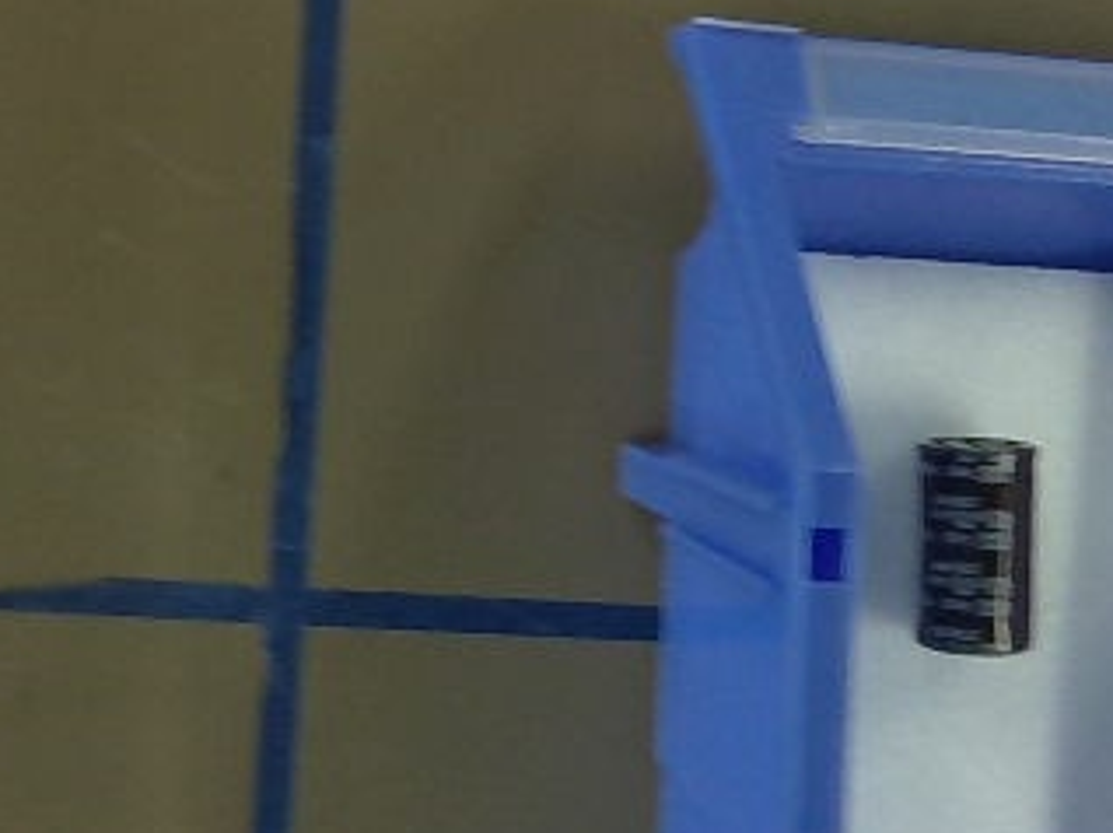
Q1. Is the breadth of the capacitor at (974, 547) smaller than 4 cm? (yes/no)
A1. yes

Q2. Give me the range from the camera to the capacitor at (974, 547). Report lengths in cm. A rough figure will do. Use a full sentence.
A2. From where the picture was taken, the capacitor at (974, 547) is about 42 cm away.

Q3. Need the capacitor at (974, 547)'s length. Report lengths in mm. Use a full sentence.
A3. Tip to tip, the capacitor at (974, 547) measures about 58 mm.

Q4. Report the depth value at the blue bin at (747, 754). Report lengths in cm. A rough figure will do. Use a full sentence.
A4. The blue bin at (747, 754) appears at a camera distance of 35 cm.

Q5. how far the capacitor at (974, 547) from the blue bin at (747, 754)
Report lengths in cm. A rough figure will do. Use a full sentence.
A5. The straight-line distance between the capacitor at (974, 547) and the blue bin at (747, 754) is 11 cm.

